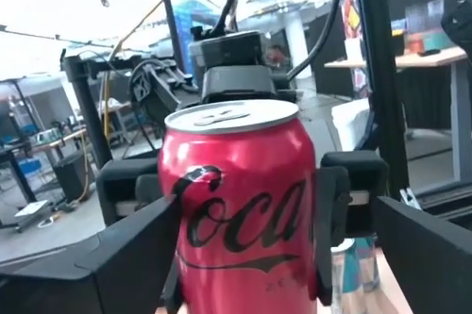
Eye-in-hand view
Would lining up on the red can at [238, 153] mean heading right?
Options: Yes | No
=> No
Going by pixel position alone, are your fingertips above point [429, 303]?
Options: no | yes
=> yes
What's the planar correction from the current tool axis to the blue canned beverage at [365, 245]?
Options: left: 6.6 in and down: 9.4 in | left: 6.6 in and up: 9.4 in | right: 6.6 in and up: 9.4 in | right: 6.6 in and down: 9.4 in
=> right: 6.6 in and down: 9.4 in
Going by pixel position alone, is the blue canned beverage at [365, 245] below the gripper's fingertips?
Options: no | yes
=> yes
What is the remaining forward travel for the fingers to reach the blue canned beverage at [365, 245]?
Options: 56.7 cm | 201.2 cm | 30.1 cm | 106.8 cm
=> 30.1 cm
